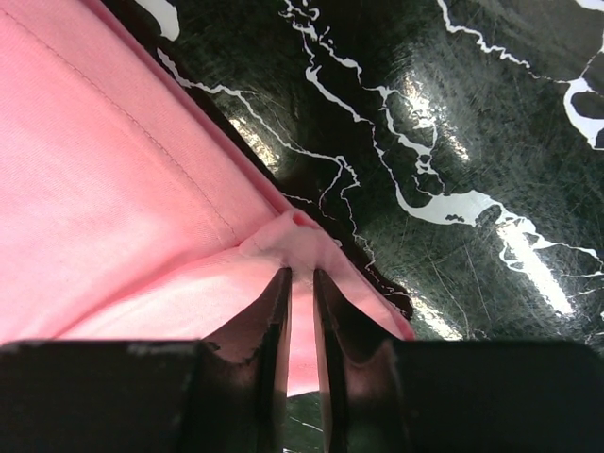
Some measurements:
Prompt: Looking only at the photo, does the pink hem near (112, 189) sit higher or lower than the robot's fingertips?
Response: Higher.

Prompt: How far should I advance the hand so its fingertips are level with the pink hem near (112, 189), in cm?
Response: 1.5 cm.

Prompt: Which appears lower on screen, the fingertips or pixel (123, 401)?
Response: Pixel (123, 401).

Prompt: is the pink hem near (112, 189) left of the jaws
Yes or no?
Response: Yes.

